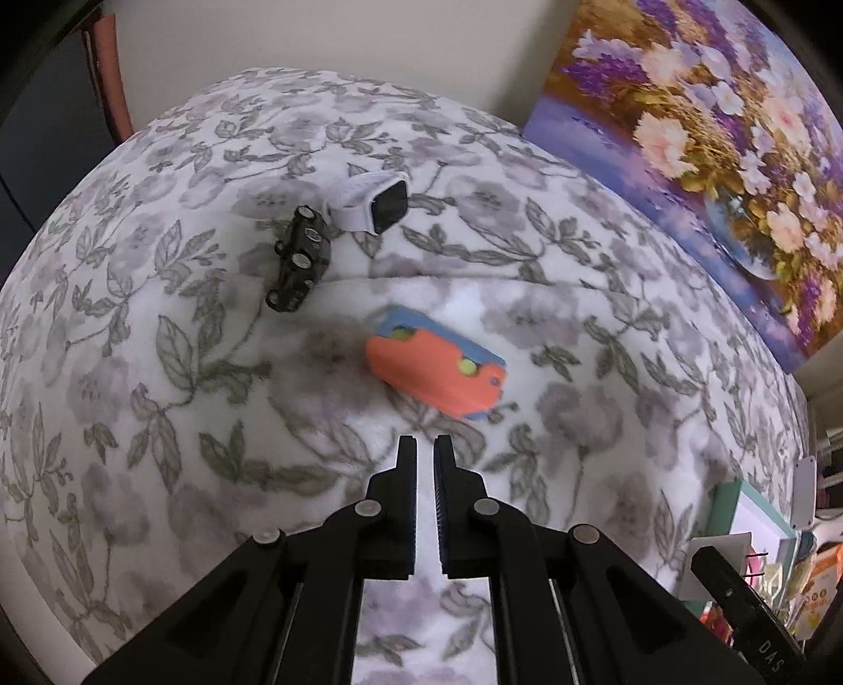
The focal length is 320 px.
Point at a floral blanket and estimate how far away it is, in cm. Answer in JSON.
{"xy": [174, 417], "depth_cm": 14.1}
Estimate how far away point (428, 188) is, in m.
0.233
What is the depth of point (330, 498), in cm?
14.4
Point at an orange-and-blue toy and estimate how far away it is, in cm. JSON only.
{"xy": [425, 360], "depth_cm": 15.6}
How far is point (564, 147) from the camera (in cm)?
28.7
